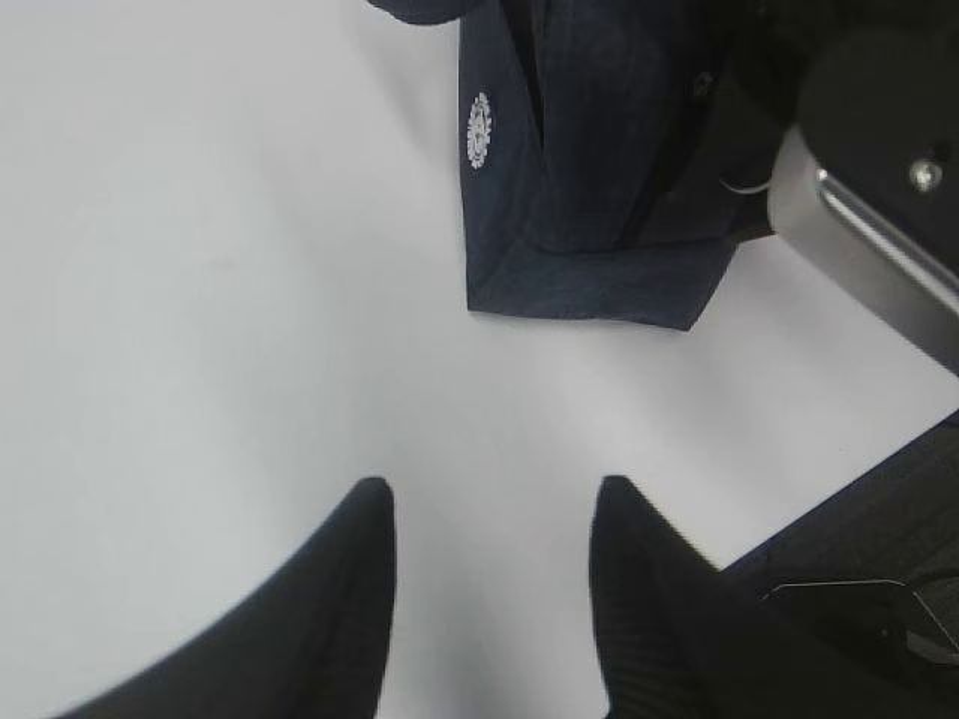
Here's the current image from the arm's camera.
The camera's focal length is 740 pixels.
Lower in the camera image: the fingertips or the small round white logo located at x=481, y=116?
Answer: the fingertips
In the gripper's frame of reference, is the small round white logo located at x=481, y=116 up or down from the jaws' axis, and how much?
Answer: up by 4.4 cm
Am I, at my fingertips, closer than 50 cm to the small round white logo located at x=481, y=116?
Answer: yes
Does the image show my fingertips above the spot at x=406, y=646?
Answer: yes
